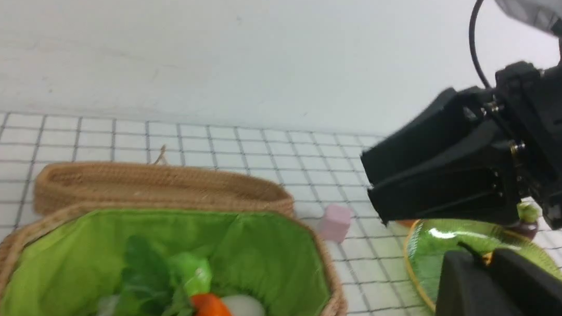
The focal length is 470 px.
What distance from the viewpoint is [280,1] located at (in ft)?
2.328

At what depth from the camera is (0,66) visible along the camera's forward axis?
66.0cm

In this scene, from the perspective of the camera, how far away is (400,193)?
0.258 metres

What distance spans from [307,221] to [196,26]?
0.327 meters

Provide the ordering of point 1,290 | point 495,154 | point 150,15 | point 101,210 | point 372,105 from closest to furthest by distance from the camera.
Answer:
point 495,154
point 1,290
point 101,210
point 150,15
point 372,105

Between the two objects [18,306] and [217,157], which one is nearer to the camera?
[18,306]

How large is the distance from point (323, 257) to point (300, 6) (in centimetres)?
44.6

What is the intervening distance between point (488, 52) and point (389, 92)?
0.666 feet

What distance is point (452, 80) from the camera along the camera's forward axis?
0.896 metres

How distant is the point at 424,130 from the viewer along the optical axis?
0.955 ft

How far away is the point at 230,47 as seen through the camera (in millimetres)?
734

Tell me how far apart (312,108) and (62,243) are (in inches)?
21.23

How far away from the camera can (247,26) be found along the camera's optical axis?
721 mm

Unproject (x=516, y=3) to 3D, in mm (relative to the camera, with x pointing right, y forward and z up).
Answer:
(115, 228, 76)

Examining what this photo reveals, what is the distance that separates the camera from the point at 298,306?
0.422 meters

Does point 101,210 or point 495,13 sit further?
point 495,13

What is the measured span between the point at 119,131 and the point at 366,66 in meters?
0.426

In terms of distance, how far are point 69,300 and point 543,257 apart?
23.23 inches

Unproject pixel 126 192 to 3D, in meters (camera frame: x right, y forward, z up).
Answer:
(-0.186, 0.576, -0.042)

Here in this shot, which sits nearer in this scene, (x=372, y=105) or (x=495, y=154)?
(x=495, y=154)

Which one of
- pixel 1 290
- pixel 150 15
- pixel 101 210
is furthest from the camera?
pixel 150 15

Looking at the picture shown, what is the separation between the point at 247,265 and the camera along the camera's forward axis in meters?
0.468

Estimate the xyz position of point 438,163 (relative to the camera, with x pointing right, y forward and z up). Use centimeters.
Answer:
(8.4, 24.7, -0.3)
